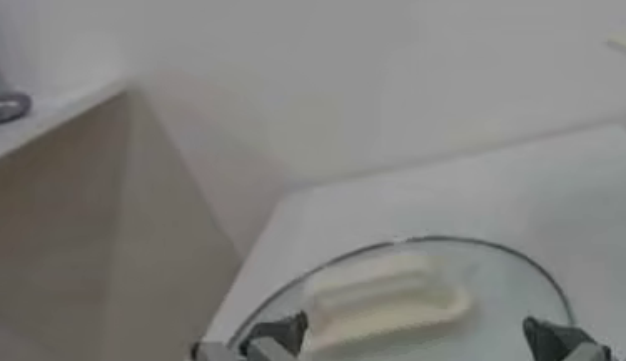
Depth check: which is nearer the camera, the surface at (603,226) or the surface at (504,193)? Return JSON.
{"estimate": "surface at (603,226)"}
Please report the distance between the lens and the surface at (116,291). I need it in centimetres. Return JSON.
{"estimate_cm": 92.9}
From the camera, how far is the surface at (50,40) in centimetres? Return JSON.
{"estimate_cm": 78.3}
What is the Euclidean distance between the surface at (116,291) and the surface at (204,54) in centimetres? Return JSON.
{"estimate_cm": 42.5}
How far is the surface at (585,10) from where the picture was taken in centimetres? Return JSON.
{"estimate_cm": 61.4}
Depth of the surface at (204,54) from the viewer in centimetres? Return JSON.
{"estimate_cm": 74.3}
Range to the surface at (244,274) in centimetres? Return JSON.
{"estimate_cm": 59.8}
